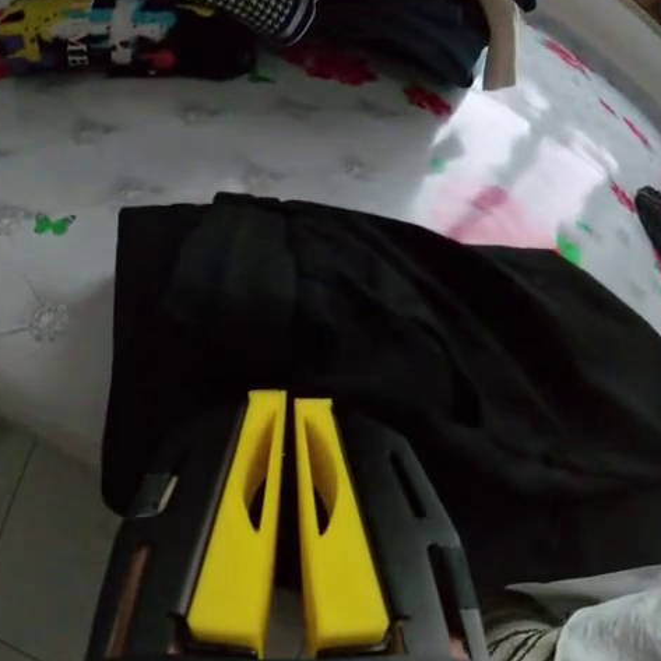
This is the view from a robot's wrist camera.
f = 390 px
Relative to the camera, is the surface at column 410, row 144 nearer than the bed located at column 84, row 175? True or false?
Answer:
False
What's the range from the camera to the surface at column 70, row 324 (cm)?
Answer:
Somewhere near 30.6 cm.
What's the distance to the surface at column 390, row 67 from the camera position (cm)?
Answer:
About 69.0 cm.
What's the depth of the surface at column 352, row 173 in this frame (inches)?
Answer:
Around 19.7 in.
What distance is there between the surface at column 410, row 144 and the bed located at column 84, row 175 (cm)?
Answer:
Around 45.7 cm, point to point.
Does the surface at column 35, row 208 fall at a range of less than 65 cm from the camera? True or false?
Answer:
True
